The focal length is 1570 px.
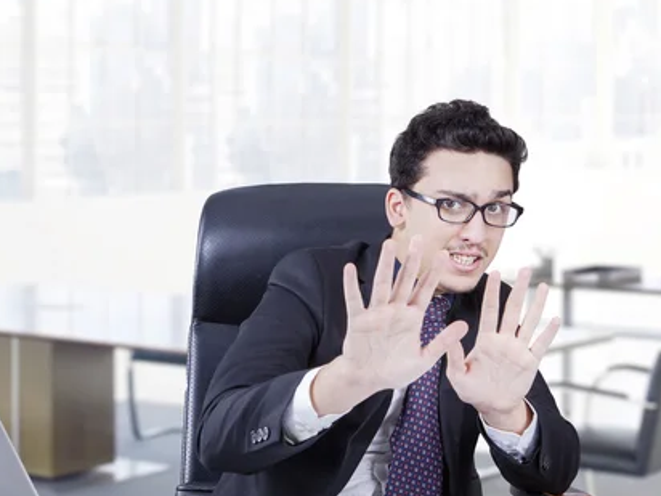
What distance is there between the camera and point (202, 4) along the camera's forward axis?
382 inches

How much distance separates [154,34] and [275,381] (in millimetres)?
7242

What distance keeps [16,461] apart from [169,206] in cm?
757

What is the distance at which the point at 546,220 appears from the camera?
12.2m

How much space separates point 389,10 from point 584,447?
21.6ft

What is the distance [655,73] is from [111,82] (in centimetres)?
467

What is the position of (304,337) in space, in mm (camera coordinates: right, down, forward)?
(-45, 154, 2687)

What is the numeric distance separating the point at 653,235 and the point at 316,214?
9177 millimetres

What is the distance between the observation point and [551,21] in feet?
40.1

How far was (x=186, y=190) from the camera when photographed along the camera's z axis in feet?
31.5

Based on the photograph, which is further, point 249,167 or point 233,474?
point 249,167

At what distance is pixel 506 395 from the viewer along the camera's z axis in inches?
91.9

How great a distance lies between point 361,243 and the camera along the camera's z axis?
2.86 metres

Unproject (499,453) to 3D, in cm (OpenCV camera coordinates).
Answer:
(27, 33, 255)

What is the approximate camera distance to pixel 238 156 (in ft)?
32.8

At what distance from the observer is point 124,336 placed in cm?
531

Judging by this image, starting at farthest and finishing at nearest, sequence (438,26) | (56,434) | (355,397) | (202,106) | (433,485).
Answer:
(438,26), (202,106), (56,434), (433,485), (355,397)

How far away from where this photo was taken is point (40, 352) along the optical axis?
6177 mm

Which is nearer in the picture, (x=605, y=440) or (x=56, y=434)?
(x=605, y=440)

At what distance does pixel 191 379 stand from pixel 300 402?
2.11 ft

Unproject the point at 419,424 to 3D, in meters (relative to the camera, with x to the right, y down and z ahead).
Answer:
(0.15, 0.30, 2.68)

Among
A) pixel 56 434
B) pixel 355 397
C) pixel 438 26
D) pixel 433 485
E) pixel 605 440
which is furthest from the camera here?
pixel 438 26
